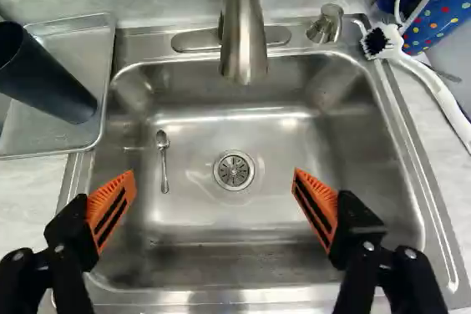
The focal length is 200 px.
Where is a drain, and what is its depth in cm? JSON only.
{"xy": [235, 171], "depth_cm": 54.2}
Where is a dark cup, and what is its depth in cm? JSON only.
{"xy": [35, 73], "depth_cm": 25.8}
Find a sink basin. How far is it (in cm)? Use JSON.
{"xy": [270, 219], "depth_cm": 48.9}
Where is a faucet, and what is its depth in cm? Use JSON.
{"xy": [245, 41], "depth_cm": 19.4}
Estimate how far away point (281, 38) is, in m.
0.435
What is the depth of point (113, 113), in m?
0.415
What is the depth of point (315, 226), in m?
0.142
